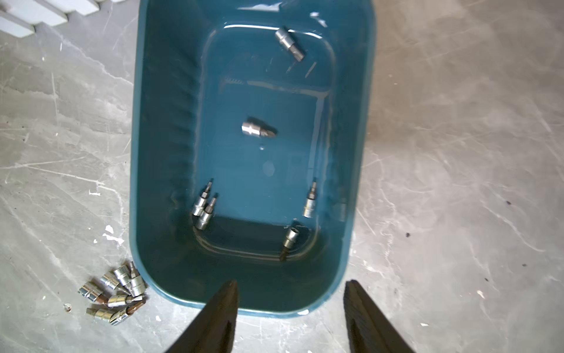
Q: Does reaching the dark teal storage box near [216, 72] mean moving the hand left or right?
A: left
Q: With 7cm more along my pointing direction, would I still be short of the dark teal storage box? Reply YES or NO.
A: YES
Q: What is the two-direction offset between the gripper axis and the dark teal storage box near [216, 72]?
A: left 7.3cm, then up 8.6cm
